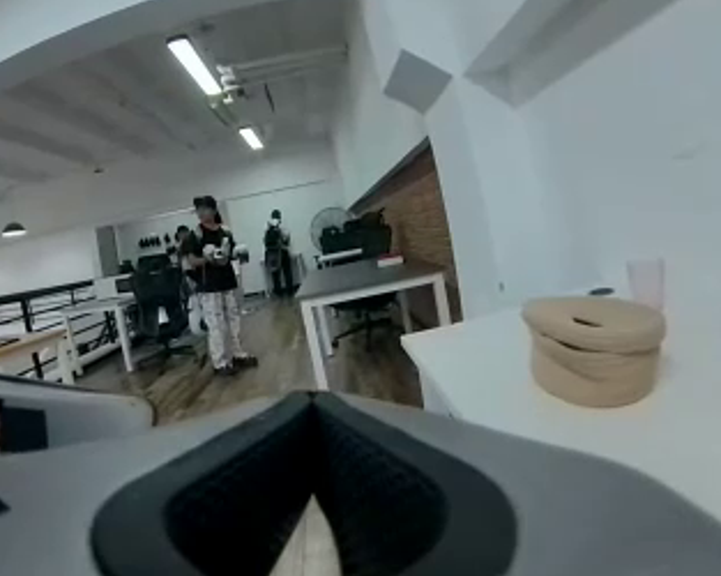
Give me the range from the camera to pixel [473, 176].
Answer:
1.15 meters from the camera.
I'd like to know which is nearer the camera: pixel [332, 10] or pixel [542, 111].
Answer:
Pixel [542, 111] is closer to the camera.
camera to pixel [190, 144] distance pls
Answer:
Its depth is about 4.22 meters.
Of pixel [445, 353] and pixel [266, 100], which lies nearer to the camera?
Answer:
Pixel [445, 353] is closer.
How far does the camera sit from pixel [422, 224]?
Answer:
Roughly 2.58 meters.
Checking: how far is pixel [422, 224] from pixel [473, 176]?
Answer:
Around 1.44 meters, point to point.
I'd like to know the distance between pixel [445, 353] and pixel [266, 100].
Answer:
I get 4.26 meters.
